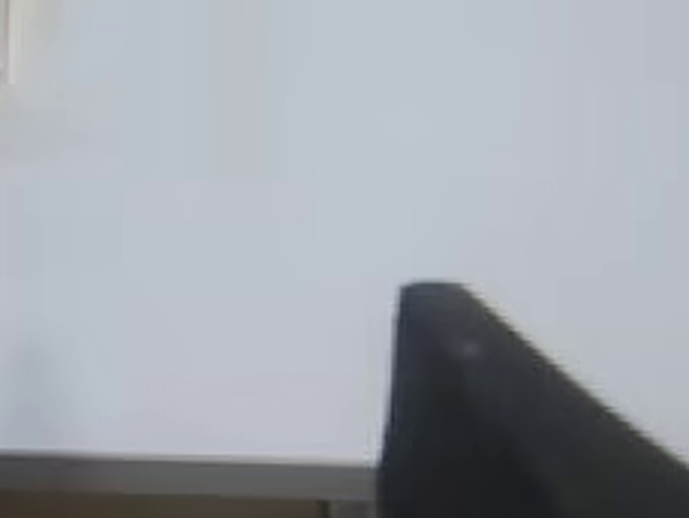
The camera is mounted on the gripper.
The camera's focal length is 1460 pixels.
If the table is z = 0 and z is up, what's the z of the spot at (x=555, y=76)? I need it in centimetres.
0.0 centimetres
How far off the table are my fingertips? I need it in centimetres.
16.9 centimetres
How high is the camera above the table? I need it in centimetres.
28.2 centimetres
